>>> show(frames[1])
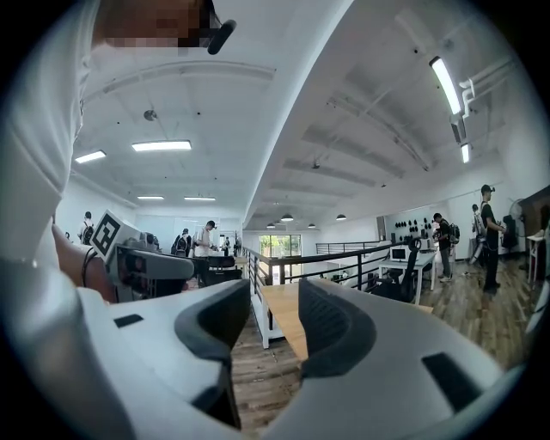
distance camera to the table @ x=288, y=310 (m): 0.8
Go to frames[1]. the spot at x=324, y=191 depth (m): 5.9
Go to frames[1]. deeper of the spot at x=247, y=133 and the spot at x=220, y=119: spot at x=247, y=133
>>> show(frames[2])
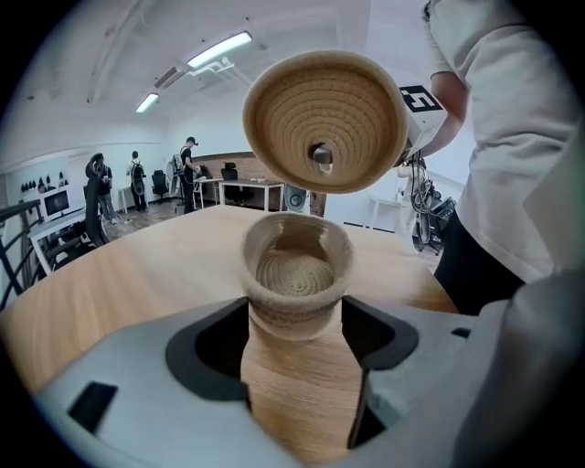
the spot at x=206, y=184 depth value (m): 3.5
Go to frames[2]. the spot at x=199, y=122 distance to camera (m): 2.8
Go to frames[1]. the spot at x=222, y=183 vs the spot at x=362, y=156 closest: spot at x=362, y=156
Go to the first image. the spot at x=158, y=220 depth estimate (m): 4.9
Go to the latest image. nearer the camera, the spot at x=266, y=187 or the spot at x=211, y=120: spot at x=266, y=187
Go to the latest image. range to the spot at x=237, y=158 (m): 3.1
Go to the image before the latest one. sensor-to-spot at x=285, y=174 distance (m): 4.6
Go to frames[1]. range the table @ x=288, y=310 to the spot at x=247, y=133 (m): 3.3
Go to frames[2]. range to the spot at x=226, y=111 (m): 2.6
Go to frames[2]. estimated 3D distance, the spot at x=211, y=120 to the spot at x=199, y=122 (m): 0.5
